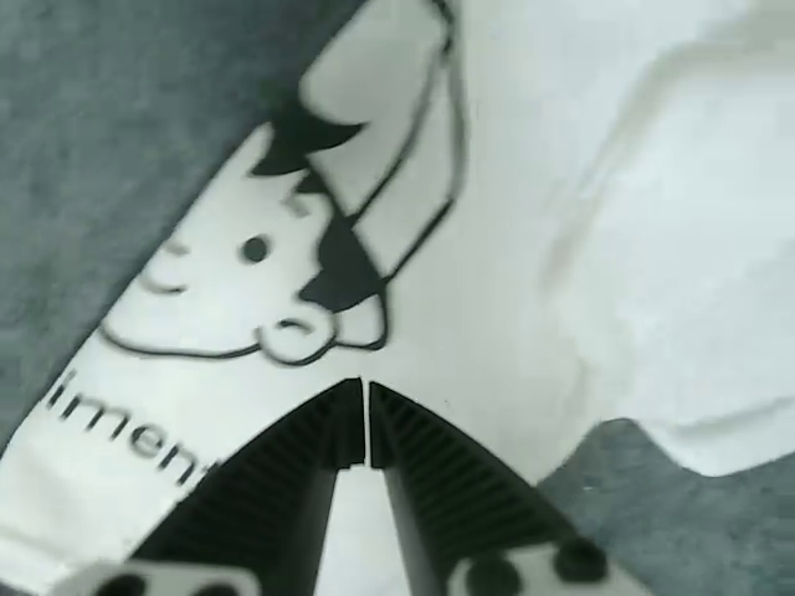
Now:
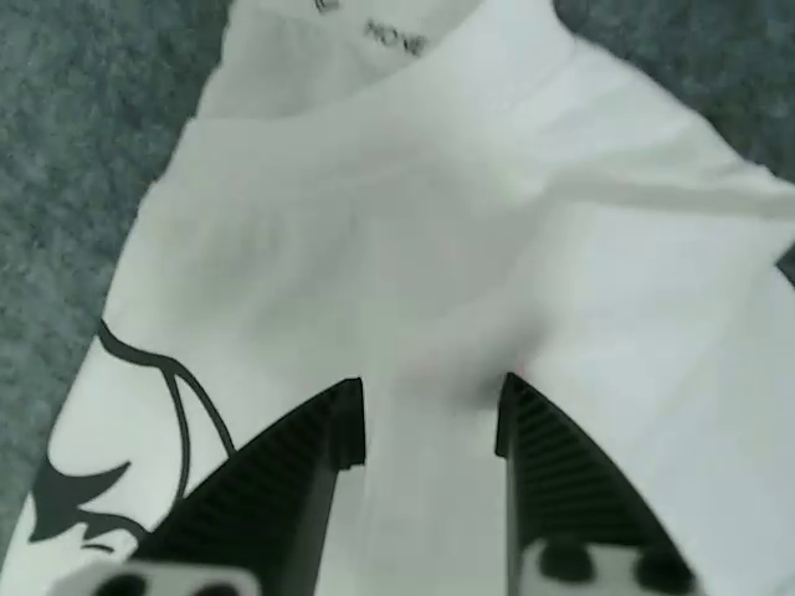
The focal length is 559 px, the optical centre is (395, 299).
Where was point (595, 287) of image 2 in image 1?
out of view
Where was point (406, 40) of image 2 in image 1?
out of view
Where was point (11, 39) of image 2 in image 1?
out of view
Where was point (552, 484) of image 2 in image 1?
on the gripper
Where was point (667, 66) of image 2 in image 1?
out of view
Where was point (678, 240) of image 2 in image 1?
out of view
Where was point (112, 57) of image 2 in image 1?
out of view
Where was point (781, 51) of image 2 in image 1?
out of view
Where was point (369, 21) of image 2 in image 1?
out of view
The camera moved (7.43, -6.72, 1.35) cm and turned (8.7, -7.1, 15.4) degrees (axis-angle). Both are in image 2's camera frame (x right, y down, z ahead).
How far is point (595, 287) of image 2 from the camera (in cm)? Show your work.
Match in image 1: out of view, so can't triangulate
Estimated depth: about 12.5 cm
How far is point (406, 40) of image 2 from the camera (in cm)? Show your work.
Match in image 1: out of view, so can't triangulate
Estimated depth: about 12.3 cm
